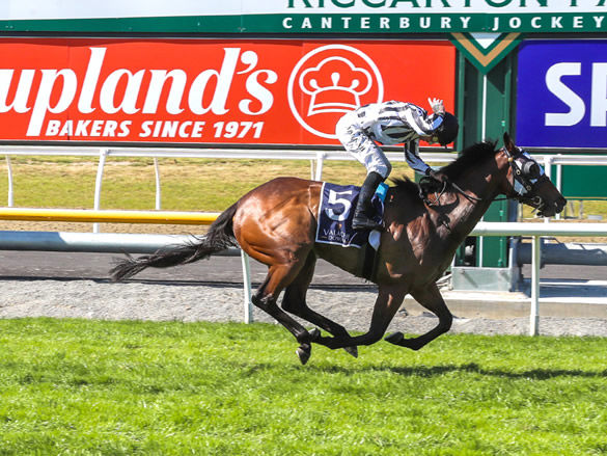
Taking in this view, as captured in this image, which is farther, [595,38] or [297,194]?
[595,38]

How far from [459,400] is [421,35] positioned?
815 centimetres

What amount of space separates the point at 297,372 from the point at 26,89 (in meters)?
8.42

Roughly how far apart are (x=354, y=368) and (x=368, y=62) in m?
6.78

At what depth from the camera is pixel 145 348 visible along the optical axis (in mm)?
12234

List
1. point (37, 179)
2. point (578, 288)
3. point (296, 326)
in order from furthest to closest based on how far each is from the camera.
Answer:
point (37, 179) → point (578, 288) → point (296, 326)

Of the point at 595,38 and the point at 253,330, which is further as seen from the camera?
the point at 595,38

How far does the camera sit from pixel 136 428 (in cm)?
845

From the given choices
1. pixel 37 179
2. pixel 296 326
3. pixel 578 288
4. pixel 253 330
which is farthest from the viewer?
pixel 37 179

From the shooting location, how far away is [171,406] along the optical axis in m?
9.14

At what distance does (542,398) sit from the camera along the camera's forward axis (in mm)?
9805

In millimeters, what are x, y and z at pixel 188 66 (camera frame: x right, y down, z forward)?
(-1109, -1549, 18125)

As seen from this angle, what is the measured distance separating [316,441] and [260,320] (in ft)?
21.7

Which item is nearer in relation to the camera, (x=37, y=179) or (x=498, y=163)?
(x=498, y=163)

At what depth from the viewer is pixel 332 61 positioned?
1773 centimetres

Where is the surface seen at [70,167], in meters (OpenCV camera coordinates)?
(-5.53, -1.43, 44.59)

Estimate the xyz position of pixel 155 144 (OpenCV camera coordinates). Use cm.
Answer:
(-145, -81, 1837)

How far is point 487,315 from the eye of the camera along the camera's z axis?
51.1ft

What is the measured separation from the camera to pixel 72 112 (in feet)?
60.8

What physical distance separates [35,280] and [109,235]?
2.57ft

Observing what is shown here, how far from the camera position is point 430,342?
12.6 meters

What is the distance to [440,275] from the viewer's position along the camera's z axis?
38.2ft

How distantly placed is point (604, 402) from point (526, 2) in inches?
293
